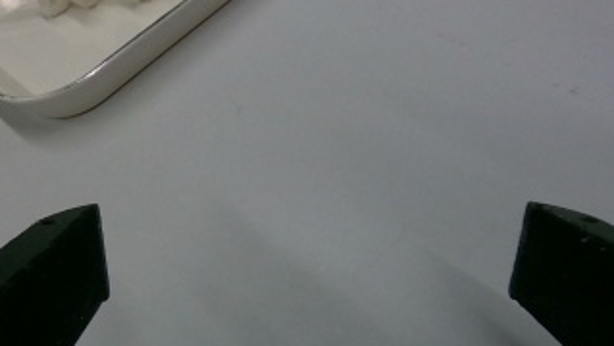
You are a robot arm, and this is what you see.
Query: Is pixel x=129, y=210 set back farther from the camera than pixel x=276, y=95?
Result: no
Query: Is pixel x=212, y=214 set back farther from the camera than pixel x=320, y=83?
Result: no
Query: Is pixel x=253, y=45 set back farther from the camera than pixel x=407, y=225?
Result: yes
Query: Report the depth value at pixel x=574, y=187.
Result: 13.0 cm
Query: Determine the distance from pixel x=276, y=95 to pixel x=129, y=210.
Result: 7.0 cm
